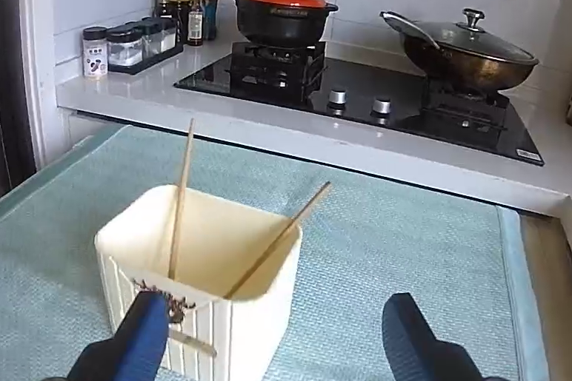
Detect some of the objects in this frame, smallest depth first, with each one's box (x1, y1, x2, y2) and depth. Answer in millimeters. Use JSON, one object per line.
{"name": "seasoning jar", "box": [82, 26, 108, 78], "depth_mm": 906}
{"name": "seasoning jar", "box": [107, 23, 144, 67], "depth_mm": 961}
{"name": "black gas stove", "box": [176, 42, 544, 166], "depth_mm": 1004}
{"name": "seasoning jar", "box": [140, 17, 164, 59], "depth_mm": 1052}

